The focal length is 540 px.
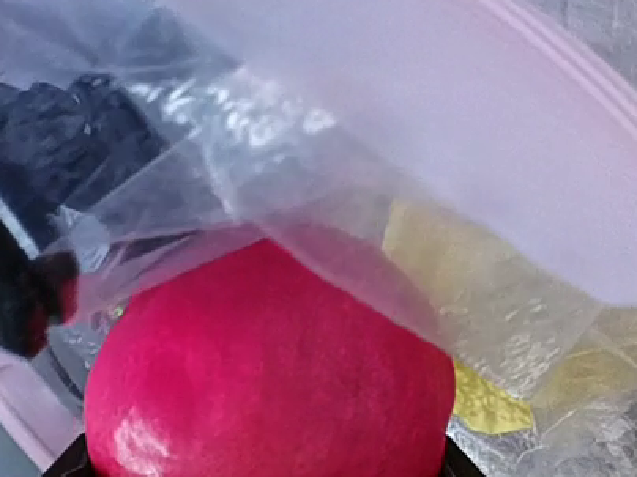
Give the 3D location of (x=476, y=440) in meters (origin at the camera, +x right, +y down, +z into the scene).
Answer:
(0.082, 0.104, 0.258)

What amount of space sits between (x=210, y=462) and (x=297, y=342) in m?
0.021

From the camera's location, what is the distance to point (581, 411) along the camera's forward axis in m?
0.234

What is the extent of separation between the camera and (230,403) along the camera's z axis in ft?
0.236

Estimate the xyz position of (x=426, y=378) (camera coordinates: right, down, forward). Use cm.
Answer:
(1.7, 2.2, 8.2)

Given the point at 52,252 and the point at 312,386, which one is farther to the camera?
the point at 312,386

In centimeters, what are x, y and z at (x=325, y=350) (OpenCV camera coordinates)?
(0.1, 1.6, 7.8)

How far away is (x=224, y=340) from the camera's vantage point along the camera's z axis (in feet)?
0.247

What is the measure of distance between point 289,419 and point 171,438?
0.055 ft

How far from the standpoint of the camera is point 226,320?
0.252 feet

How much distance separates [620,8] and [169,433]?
0.297 metres

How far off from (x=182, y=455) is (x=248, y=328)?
0.068ft

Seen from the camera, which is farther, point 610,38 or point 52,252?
point 610,38

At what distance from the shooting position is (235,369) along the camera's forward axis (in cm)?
7.4

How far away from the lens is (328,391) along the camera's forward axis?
0.076 metres

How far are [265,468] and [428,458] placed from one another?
26 mm

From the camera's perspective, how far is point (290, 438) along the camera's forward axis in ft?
0.237

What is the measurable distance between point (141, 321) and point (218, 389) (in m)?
0.016

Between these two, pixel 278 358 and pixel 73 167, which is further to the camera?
pixel 278 358

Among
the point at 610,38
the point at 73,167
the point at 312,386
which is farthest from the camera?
the point at 610,38

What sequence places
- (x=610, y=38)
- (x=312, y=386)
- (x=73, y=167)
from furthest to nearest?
(x=610, y=38)
(x=312, y=386)
(x=73, y=167)

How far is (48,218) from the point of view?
2.06 inches

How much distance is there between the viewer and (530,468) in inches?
9.45
